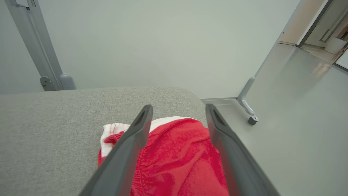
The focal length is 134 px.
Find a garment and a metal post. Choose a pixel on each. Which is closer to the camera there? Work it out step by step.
Garment: pixel (176, 155), depth ~ 17.2 cm
Metal post: pixel (40, 54), depth ~ 44.3 cm
Comparison: 17.2 < 44.3
Answer: garment
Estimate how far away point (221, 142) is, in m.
0.08
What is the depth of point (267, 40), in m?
0.69
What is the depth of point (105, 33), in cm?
46.6
